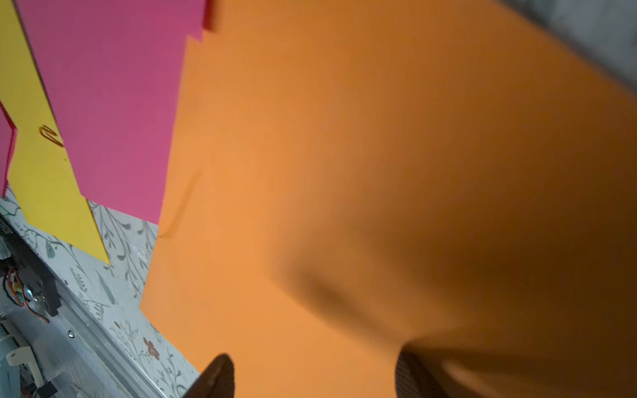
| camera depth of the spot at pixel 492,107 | 59 mm |
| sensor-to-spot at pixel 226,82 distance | 90 mm |
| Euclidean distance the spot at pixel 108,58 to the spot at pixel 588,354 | 177 mm |
